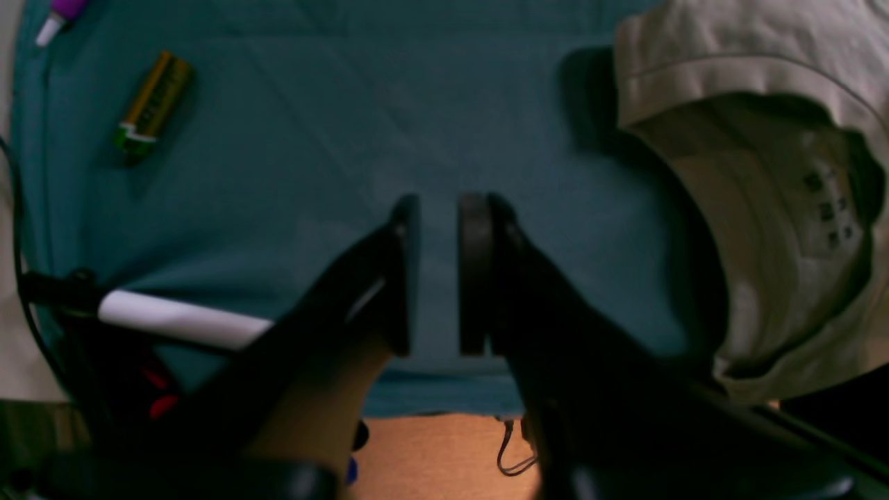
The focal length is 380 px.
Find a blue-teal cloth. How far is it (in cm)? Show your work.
Position in the image: (365, 101)
Endpoints: (26, 208), (676, 208)
Apparent span = 676 − 26 = 650 px
Real span ≈ 31.9 cm
Distance from the camera = focal length × real span / apparent span = 380 × 31.9 / 650 = 18.6 cm
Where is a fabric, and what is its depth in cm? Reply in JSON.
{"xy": [751, 75], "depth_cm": 17.2}
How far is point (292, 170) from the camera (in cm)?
18.3
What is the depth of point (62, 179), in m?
0.182
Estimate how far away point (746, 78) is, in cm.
17.2
